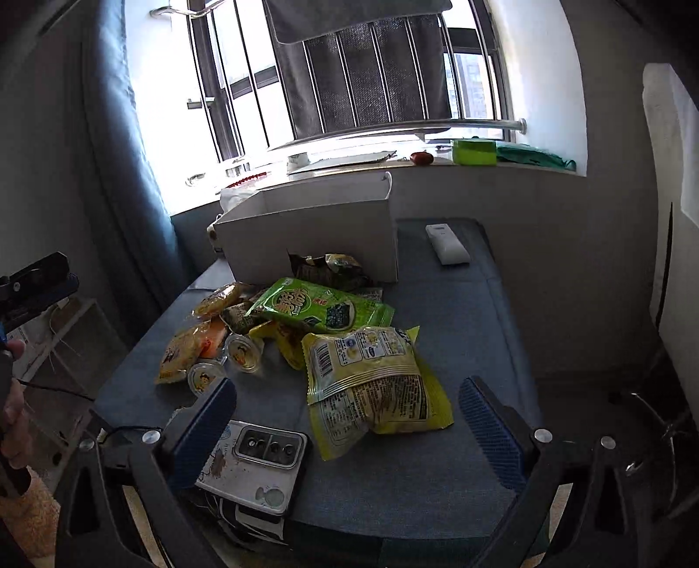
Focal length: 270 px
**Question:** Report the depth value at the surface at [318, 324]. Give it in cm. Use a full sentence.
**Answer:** Relative to the camera, the surface at [318, 324] sits at a depth of 25.5 cm.

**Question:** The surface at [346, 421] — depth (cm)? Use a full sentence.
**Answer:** In this image, the depth of the surface at [346, 421] is roughly 17.4 cm.

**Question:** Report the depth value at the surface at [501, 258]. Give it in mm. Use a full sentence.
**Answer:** From the lens, the surface at [501, 258] is about 553 mm away.

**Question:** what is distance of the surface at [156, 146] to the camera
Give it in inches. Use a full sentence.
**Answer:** Seen from the camera, the surface at [156, 146] lies at a depth of 24.4 in.

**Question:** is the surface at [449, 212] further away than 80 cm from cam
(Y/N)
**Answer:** N.

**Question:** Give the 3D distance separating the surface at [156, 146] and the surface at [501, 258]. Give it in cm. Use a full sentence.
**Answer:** The direct distance between the surface at [156, 146] and the surface at [501, 258] works out to 108.7 cm.

